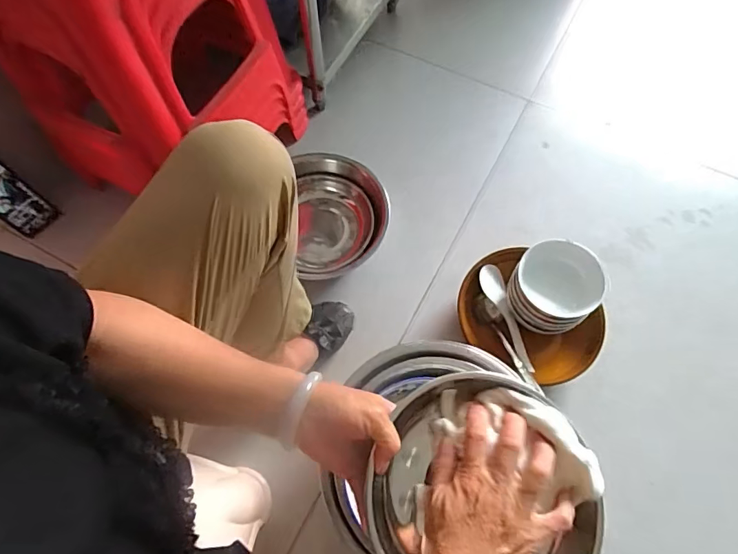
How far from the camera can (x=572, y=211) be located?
0.926 m

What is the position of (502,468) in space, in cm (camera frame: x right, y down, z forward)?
(11.3, 16.1, 38.6)

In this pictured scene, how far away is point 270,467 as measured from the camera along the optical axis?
73.4cm

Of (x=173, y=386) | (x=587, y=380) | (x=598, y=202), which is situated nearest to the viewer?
(x=173, y=386)

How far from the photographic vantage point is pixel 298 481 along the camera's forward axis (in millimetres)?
734

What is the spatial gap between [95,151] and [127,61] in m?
0.243

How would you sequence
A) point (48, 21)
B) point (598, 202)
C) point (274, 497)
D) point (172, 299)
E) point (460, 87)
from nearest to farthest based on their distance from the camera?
point (172, 299) → point (48, 21) → point (274, 497) → point (598, 202) → point (460, 87)

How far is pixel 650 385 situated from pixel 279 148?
29.35 inches

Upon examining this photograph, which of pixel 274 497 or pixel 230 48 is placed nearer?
pixel 274 497

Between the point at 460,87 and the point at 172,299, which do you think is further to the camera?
the point at 460,87

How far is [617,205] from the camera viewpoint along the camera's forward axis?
92.3 cm

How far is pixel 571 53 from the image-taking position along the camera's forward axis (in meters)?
1.144

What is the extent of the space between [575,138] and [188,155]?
86.0cm

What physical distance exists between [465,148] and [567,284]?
489 millimetres

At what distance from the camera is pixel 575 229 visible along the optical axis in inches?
35.72

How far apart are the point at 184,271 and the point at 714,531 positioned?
0.849 meters

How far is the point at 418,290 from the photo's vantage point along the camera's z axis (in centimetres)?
89.3

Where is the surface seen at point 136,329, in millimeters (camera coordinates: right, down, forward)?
(-198, 45, 392)

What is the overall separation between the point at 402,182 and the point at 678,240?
58.7cm

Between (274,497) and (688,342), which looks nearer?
(274,497)

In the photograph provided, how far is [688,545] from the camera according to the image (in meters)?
0.695

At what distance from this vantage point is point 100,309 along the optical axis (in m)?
0.388

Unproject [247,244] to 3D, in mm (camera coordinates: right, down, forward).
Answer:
(-121, -33, 458)
